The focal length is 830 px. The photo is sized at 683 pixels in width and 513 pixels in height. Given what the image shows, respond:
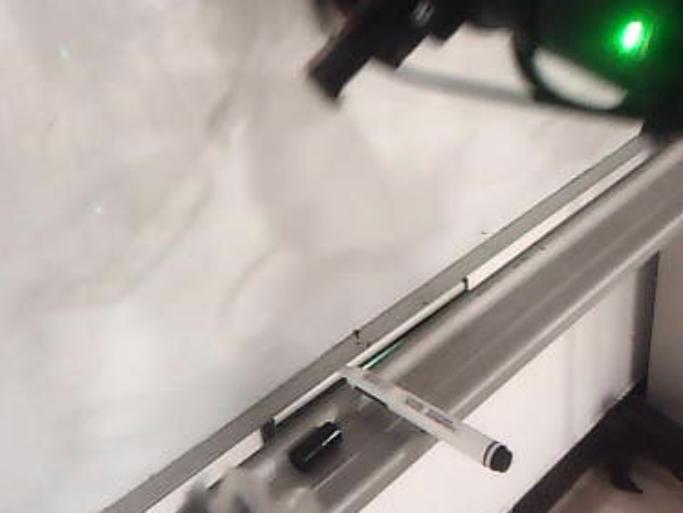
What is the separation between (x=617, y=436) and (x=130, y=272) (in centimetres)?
158.7

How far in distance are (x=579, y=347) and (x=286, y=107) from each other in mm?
1264

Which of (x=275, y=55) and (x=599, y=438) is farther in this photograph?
(x=599, y=438)

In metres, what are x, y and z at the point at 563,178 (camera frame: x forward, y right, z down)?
(0.672, 0.176, -0.063)

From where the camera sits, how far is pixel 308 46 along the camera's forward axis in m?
0.417

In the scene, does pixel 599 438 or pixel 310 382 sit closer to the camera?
pixel 310 382

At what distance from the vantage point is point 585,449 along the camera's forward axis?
5.742 feet

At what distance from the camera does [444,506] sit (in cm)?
140.2

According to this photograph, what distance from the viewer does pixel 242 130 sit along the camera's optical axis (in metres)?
0.407

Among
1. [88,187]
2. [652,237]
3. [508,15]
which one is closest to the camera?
[508,15]

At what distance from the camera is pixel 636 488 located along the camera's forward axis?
175.3 cm

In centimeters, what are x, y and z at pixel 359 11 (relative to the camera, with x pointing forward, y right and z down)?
(31.2, 0.7, -9.3)

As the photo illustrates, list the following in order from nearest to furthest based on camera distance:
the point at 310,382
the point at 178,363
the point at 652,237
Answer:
the point at 178,363 < the point at 310,382 < the point at 652,237

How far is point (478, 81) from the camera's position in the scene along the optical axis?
1.763 ft

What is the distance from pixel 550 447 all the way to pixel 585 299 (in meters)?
1.103

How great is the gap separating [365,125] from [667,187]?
362mm

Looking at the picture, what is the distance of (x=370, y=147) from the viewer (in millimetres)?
485

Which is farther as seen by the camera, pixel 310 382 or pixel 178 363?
pixel 310 382

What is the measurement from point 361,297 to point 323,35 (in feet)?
0.599

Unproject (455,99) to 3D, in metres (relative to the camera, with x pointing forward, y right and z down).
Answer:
(0.527, 0.072, -0.100)

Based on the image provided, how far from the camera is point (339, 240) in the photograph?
0.498 meters

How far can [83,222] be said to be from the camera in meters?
0.361

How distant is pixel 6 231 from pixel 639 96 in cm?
24.5
